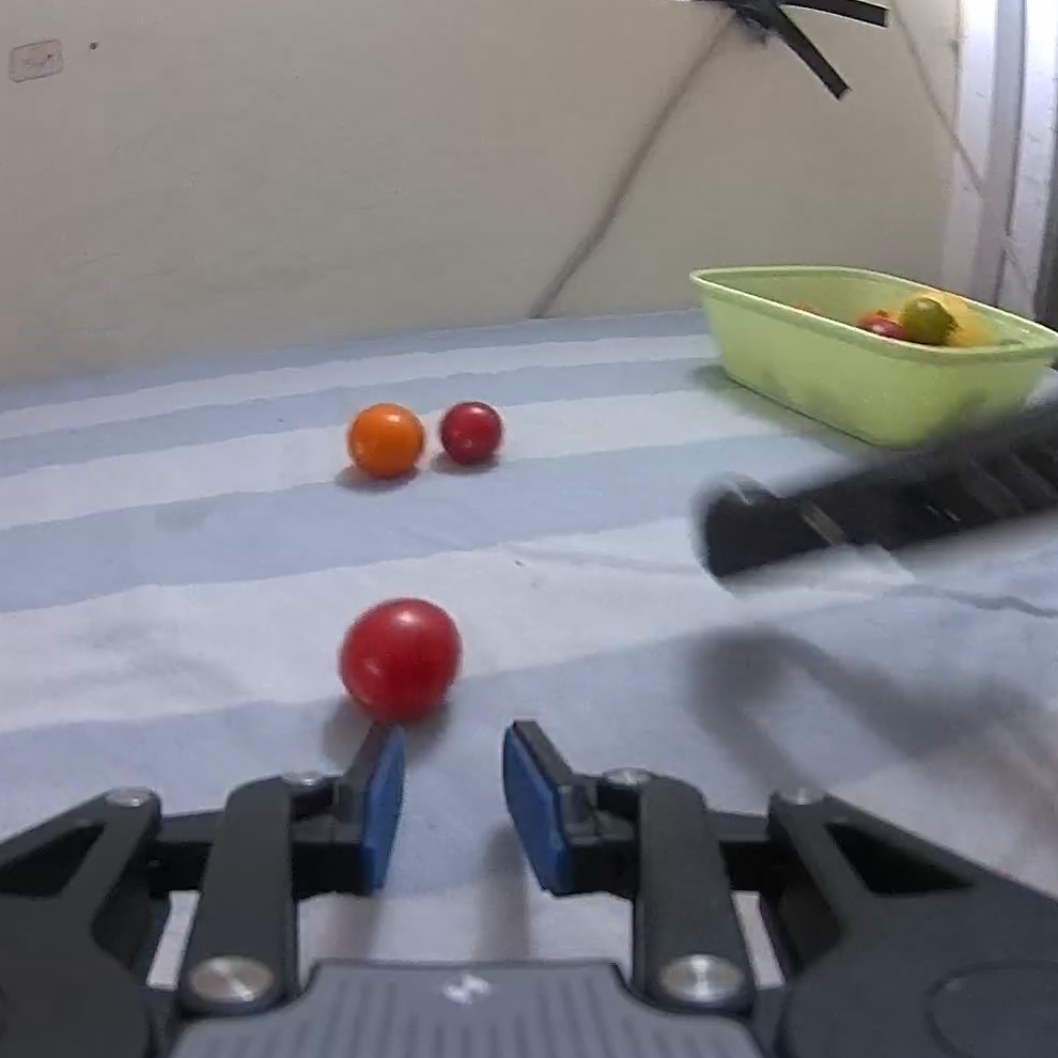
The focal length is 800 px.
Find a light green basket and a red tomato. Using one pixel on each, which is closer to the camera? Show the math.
Light green basket: pixel (875, 388), depth ~ 30.4 cm
Red tomato: pixel (401, 653), depth ~ 17.9 cm
Compare the depths: 17.9 < 30.4
Closer: red tomato
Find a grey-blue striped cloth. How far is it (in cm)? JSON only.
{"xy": [74, 590], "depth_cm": 24.0}
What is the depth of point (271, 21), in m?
0.398
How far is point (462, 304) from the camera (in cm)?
53.0
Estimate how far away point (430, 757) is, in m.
0.182
